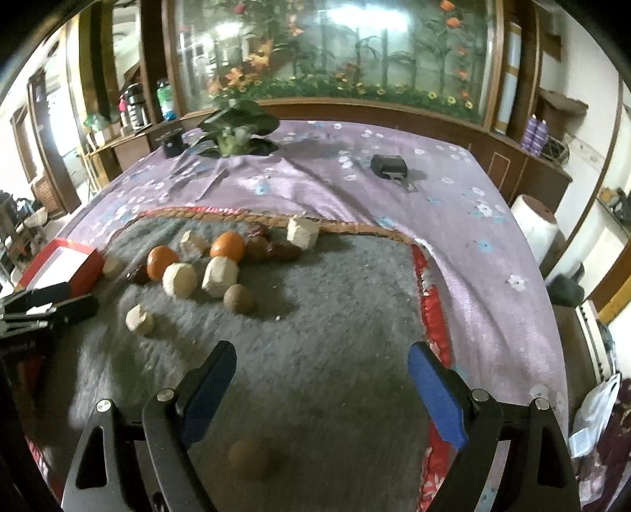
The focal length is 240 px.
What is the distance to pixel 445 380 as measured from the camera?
3.01 inches

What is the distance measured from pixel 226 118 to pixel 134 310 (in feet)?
1.16

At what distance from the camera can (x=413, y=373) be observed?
10.3 cm

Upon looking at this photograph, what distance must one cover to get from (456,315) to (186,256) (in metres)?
0.26

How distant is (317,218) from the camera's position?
254mm

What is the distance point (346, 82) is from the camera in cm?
94.7

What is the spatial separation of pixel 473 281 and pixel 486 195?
20.8cm

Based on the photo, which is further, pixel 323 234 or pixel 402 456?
pixel 323 234

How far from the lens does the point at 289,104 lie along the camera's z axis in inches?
40.48

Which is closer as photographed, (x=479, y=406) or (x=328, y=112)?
(x=479, y=406)

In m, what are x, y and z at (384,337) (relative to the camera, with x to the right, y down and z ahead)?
(0.048, 0.041, 0.169)

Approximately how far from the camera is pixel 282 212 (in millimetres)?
264

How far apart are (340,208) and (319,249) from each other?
6.6 centimetres

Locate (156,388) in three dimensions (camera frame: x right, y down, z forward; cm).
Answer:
(-12.0, 8.1, 13.9)

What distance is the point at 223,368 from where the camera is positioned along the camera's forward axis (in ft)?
0.31

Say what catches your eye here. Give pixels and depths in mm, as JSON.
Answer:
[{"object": "blurred brown round fruit", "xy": [248, 456], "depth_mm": 105}]

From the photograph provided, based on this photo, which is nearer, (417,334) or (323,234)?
(417,334)

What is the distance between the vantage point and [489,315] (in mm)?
178
